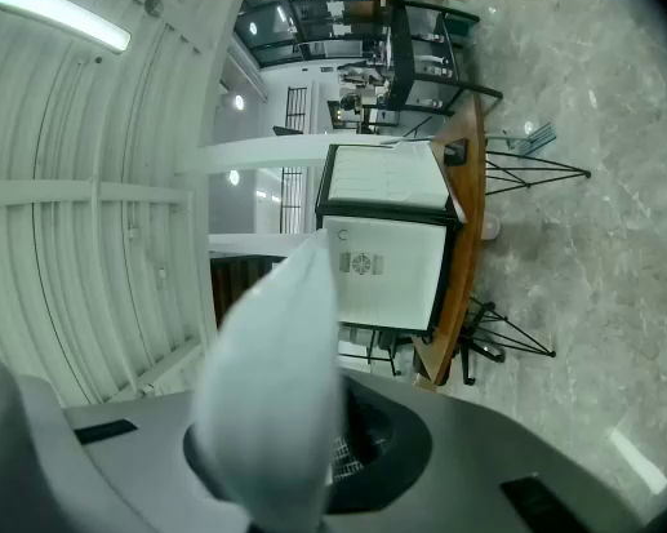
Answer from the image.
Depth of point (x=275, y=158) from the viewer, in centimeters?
Close to 143.2 centimeters.
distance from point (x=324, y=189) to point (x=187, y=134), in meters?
Roughly 1.940 meters in a straight line.
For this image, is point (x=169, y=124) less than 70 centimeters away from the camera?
no
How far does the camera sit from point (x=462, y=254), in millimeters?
I'd estimate 566 millimeters.
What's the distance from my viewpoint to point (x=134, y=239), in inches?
The camera is 45.4 inches from point (x=134, y=239).
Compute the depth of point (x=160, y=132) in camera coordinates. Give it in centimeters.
It's about 119.1 centimeters away.
